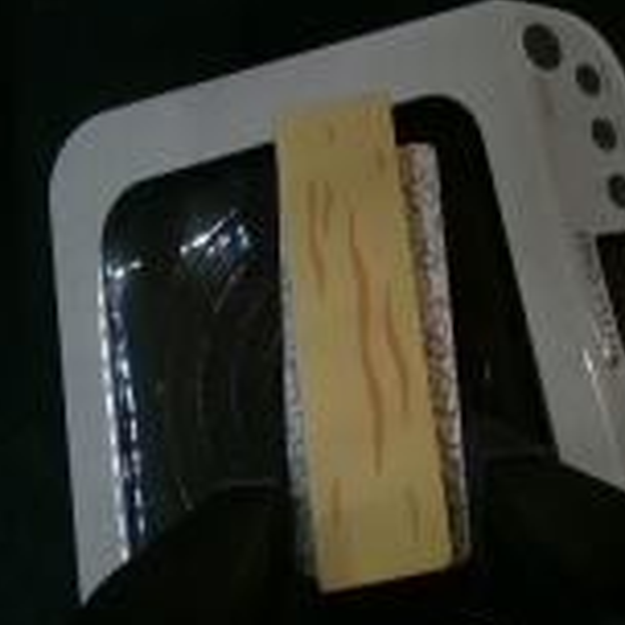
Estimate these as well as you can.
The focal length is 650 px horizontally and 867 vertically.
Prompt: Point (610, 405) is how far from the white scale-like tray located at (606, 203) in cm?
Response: ~4 cm.

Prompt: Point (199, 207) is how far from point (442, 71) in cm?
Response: ~7 cm.

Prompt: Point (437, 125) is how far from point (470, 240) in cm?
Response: ~3 cm.

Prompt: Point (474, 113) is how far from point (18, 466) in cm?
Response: ~14 cm.

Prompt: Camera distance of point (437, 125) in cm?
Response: ~18 cm.

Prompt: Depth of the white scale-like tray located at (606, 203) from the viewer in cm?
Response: ~17 cm.

